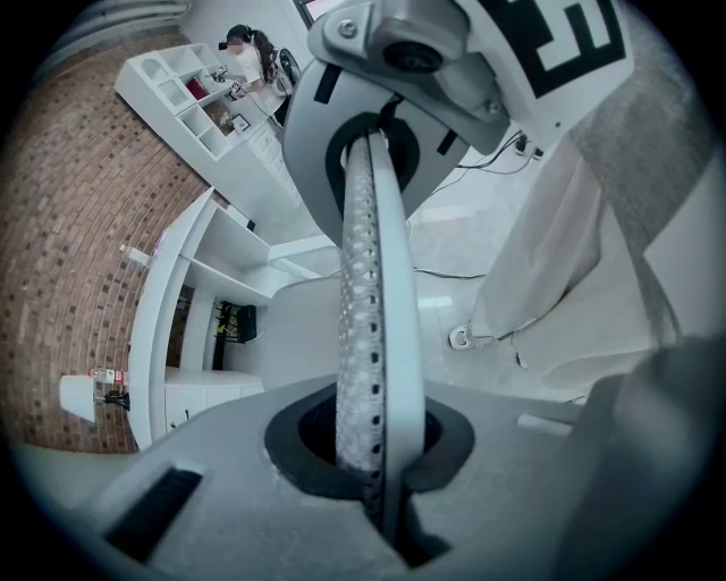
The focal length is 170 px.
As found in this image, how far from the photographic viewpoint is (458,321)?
77.5cm

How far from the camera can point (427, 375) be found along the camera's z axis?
0.725m

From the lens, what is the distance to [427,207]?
1.051 meters

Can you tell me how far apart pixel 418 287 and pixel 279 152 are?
1.600m

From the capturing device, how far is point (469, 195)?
0.998 m

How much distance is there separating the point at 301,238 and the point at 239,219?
2.627 feet

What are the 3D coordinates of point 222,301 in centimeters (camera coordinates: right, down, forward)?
(-108.0, 10.8, 110.8)

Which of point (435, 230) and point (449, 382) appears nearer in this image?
point (449, 382)

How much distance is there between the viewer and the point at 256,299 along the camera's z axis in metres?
1.021

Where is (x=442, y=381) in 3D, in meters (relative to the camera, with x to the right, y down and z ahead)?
(0.372, 0.439, 0.693)

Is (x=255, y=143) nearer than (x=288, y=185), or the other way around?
(x=255, y=143)

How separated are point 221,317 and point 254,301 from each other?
1.442ft

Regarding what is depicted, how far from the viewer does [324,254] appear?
1167 mm

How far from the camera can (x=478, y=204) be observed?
957mm

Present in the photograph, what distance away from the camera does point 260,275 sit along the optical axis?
3.832 ft

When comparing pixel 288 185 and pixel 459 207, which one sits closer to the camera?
pixel 459 207

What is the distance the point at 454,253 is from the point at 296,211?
140.2 centimetres

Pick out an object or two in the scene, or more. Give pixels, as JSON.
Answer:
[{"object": "desk", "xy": [160, 308]}, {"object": "chair", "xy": [289, 330]}]
